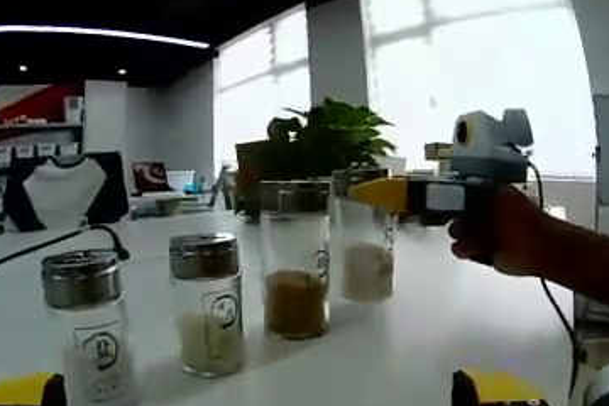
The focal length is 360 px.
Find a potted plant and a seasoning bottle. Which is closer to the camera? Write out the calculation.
Potted plant: pixel (330, 137), depth: about 95.0 cm
Seasoning bottle: pixel (207, 281), depth: about 20.8 cm
Comparison: 20.8 < 95.0
Answer: seasoning bottle
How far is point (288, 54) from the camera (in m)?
3.304
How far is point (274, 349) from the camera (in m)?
0.253
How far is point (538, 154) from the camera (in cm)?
170.6
